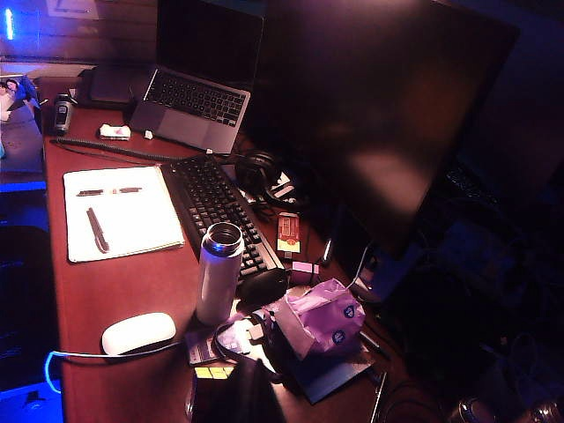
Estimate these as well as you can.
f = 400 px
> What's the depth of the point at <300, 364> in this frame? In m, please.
0.687 m
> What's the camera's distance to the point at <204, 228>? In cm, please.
88.5 cm
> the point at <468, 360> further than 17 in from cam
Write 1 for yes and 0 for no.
1
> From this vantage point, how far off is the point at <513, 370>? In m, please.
0.660 m
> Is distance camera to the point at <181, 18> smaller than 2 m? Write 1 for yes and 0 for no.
1
